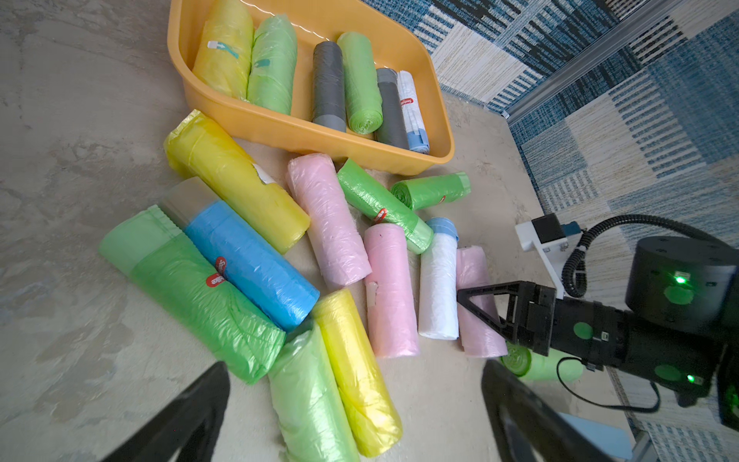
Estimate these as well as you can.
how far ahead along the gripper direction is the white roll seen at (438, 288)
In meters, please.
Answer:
0.185 m.
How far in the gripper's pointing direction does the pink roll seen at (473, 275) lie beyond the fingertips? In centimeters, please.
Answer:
21.4 cm.
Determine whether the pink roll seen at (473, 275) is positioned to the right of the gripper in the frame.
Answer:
Yep.
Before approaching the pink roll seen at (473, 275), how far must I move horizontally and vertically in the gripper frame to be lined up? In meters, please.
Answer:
Right 0.155 m, down 0.123 m.
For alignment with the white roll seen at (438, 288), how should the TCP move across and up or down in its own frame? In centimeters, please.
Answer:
Right 9.9 cm, down 12.0 cm.
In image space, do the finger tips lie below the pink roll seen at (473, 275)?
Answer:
Yep.
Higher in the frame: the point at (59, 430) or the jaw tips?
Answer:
The jaw tips.
